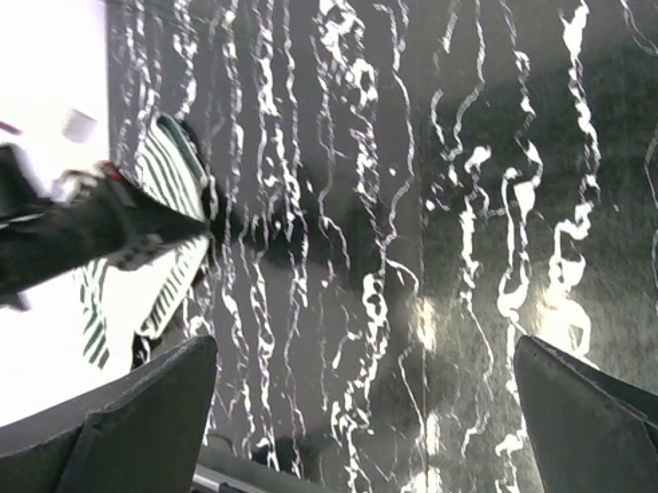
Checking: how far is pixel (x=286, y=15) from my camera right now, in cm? roughly 54.5 centimetres
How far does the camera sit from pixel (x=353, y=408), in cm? roughly 46.7 centimetres
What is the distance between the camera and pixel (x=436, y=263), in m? roughly 0.407 metres
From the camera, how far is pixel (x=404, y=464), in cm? roughly 42.5 centimetres
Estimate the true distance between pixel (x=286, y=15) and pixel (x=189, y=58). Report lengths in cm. roughly 18.8 centimetres
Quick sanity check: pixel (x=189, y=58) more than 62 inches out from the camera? no
